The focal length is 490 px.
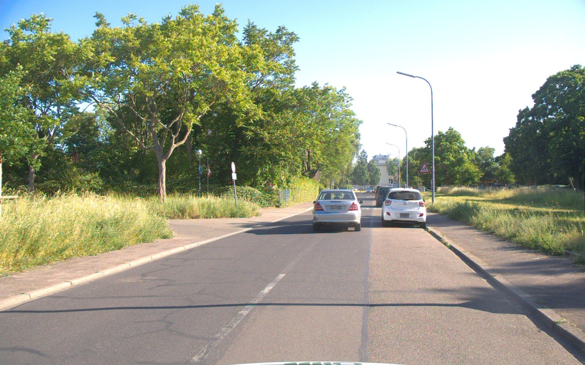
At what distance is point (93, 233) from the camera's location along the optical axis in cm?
1206

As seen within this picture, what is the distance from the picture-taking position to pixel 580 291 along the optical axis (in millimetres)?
6919

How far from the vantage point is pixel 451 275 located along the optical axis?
871 cm

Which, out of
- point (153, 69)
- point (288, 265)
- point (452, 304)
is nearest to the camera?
point (452, 304)

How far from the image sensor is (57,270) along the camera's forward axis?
383 inches

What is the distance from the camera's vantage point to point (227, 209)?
2684cm

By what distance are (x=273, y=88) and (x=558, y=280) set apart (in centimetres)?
3179

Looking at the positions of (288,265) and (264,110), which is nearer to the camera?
(288,265)

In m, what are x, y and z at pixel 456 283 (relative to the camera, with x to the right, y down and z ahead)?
(2.58, 1.61, 7.99)

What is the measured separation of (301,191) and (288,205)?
800 cm

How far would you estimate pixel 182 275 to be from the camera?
29.6ft

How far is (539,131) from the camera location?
2536 inches

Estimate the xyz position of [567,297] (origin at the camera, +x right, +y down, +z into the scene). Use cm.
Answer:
(367, 152, 670)

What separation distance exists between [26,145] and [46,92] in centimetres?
1885

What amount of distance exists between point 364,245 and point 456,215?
1071cm

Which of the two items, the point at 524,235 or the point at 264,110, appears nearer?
the point at 524,235

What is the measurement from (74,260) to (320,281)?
19.5 feet

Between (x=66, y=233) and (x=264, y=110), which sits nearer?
(x=66, y=233)

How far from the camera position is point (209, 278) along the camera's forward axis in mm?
8691

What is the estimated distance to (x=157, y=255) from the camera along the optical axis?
1181 centimetres

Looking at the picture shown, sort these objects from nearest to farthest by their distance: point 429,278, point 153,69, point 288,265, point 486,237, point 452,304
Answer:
1. point 452,304
2. point 429,278
3. point 288,265
4. point 486,237
5. point 153,69

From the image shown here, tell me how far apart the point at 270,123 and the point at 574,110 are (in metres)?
44.8

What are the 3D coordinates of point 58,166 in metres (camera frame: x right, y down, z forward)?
(-18.77, -0.99, 38.59)
